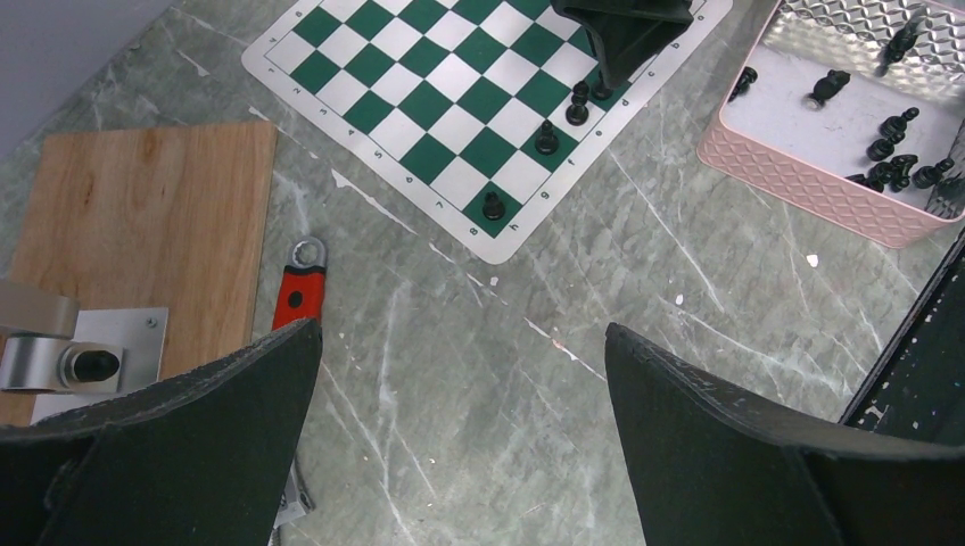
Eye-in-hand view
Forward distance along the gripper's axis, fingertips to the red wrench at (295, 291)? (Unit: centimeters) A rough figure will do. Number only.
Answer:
15
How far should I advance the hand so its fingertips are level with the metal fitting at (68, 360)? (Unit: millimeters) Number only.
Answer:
82
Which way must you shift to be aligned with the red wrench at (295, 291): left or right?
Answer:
left
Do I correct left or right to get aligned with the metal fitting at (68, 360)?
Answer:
left
